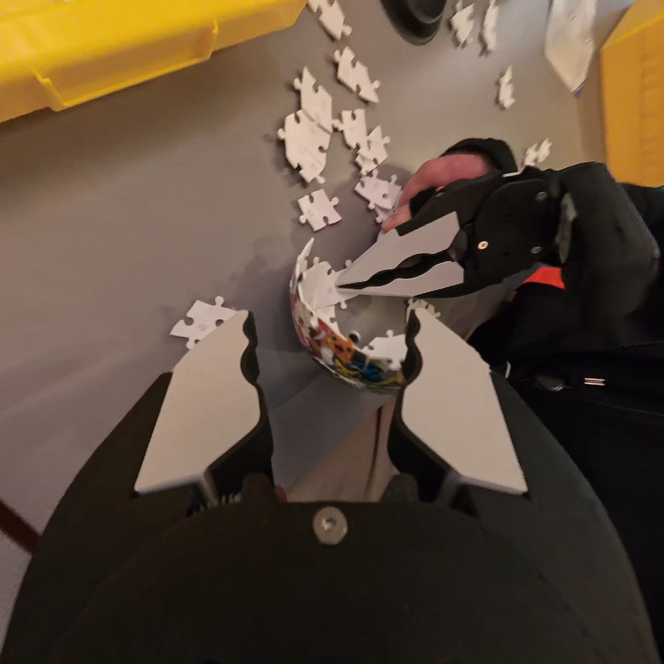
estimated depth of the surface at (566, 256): 17.2 centimetres.
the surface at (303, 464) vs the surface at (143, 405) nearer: The surface at (143, 405).
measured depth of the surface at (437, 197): 18.8 centimetres.
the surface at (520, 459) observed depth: 6.3 centimetres.
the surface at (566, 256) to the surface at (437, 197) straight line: 8.7 centimetres.
